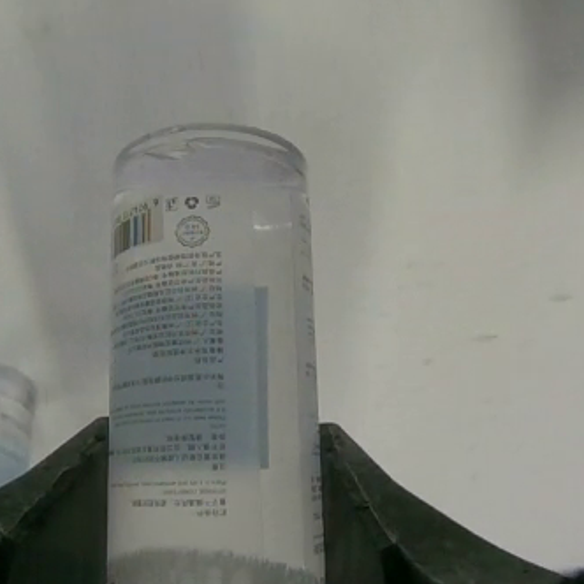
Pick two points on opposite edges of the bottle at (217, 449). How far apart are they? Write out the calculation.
True span: about 3.7 cm
Endpoints: (109, 449), (319, 449)
Span in pixels = 319 - 109 = 210 px
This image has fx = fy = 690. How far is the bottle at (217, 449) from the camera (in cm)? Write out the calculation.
Distance from the camera = focal length * true span / span in pixels = 690 * 3.7 / 210 = 12.2 cm
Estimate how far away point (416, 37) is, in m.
0.22
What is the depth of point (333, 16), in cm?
21.6
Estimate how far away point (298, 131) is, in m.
0.24
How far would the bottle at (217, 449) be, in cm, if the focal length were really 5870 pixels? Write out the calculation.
Distance from the camera = focal length * true span / span in pixels = 5870 * 3.7 / 210 = 103.4 cm
